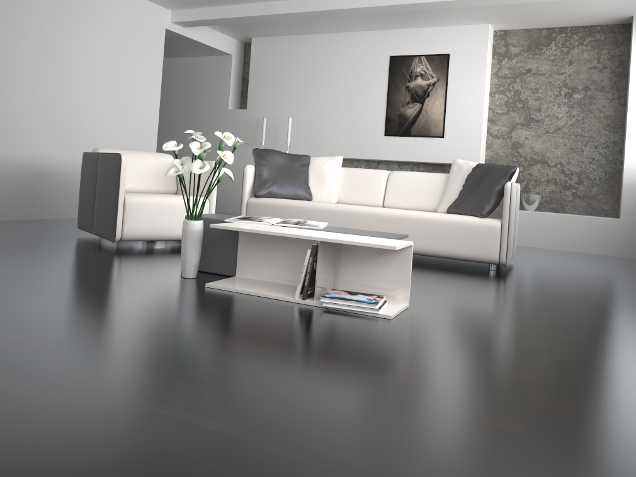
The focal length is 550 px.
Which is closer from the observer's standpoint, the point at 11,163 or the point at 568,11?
the point at 11,163

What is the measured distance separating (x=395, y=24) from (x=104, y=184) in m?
4.11

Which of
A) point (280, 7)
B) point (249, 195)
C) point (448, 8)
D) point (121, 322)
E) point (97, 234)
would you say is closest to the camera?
point (121, 322)

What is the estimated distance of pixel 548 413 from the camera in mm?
1556

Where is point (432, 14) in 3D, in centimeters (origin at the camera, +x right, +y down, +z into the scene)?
(128, -249, 595)

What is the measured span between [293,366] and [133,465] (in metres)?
0.69

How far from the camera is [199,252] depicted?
3016 mm

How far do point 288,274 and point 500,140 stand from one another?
441 centimetres

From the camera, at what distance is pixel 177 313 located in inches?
90.2

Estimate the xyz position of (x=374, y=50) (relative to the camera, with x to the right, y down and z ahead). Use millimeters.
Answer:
(713, -2368, 6774)

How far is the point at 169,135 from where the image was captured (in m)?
8.29

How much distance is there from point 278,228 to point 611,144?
186 inches

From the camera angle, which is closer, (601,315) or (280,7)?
(601,315)

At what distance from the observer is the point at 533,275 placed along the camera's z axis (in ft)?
13.3

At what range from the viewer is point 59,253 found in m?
3.50

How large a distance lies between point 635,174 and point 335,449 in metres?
5.54

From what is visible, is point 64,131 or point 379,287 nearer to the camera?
point 379,287

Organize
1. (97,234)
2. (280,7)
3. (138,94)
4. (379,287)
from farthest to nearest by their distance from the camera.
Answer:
(138,94) > (280,7) > (97,234) > (379,287)

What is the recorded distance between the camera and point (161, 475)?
1.11m

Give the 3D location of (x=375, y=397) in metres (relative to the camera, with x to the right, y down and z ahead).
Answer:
(0.16, 0.43, 1.57)

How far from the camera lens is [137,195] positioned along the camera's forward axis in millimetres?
3859

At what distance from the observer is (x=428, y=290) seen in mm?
3185

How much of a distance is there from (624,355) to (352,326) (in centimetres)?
103
